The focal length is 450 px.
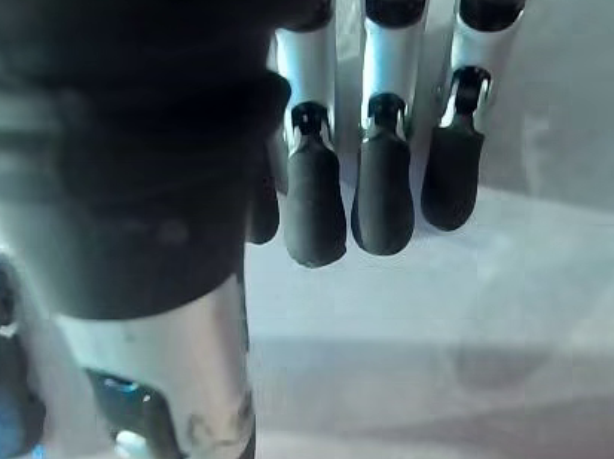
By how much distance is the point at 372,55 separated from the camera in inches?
4.75

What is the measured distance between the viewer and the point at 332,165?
12.4 centimetres

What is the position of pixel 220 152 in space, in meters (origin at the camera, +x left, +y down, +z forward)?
(0.010, -0.009, 0.053)

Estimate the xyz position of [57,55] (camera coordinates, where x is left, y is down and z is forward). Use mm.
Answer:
(23, -16, 42)

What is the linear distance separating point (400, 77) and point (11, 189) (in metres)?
0.095

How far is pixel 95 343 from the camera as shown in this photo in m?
0.063

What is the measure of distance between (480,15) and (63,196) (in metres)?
0.096

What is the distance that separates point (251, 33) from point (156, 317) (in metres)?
0.038

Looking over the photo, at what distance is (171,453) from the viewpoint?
0.073 meters

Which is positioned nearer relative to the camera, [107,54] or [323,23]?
[107,54]

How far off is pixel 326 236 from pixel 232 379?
0.179 ft

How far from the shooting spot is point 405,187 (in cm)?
11.8

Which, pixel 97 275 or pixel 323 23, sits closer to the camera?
pixel 97 275

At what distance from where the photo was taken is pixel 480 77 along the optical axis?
113 millimetres

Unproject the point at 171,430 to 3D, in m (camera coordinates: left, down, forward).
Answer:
(0.021, 0.031, 0.071)

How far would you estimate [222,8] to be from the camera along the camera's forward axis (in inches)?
1.77

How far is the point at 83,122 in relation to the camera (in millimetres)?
44

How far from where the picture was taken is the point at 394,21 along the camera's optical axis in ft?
0.358

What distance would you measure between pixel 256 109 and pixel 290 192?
6.6 cm

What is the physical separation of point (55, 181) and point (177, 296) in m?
0.021

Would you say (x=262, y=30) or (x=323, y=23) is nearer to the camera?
(x=262, y=30)
